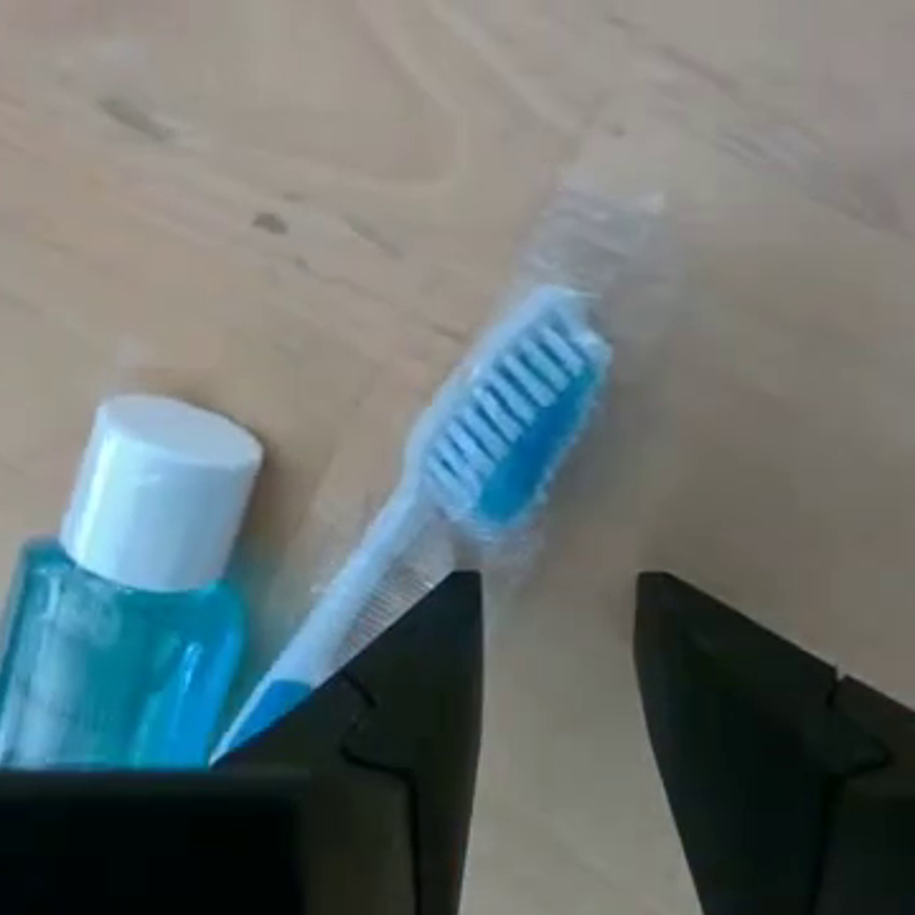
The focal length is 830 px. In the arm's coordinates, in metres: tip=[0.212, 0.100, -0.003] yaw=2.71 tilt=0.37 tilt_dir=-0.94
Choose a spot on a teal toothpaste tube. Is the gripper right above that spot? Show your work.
Teal toothpaste tube: at (146, 623)
Spot straight below the gripper: (564, 589)
Gap right in the image ~ -0.055 m
Gap up in the image ~ -0.005 m
Image right, in the arm's axes = (cos(yaw), sin(yaw)) = (cos(2.71), sin(2.71)) = (-0.908, 0.418)
Image up, in the arm's axes = (-sin(yaw), cos(yaw)) = (-0.418, -0.908)
Move = gap right * image right + gap up * image up = -0.055 * (-0.908, 0.418) + (-0.005) * (-0.418, -0.908) = (0.052, -0.018) m
Target = tip + move = (0.212, 0.100) + (0.052, -0.018) = (0.264, 0.082) m
Length of the move = sqrt(0.052**2 + (-0.018)**2) = 0.055 m
Lined up (within 0.02 m)? 0.055 >= 0.02, so no
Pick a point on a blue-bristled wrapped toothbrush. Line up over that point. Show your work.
Blue-bristled wrapped toothbrush: at (458, 484)
Spot straight below the gripper: (564, 589)
Gap right in the image ~ -0.012 m
Gap up in the image ~ 0.016 m
Image right, in the arm's axes = (cos(yaw), sin(yaw)) = (cos(2.71), sin(2.71)) = (-0.908, 0.418)
Image up, in the arm's axes = (-sin(yaw), cos(yaw)) = (-0.418, -0.908)
Move = gap right * image right + gap up * image up = -0.012 * (-0.908, 0.418) + 0.016 * (-0.418, -0.908) = (0.004, -0.020) m
Target = tip + move = (0.212, 0.100) + (0.004, -0.020) = (0.216, 0.080) m
Length of the move = sqrt(0.004**2 + (-0.020)**2) = 0.02040 m
Already lined up (within 0.02 m)? 0.02040 >= 0.02, so no
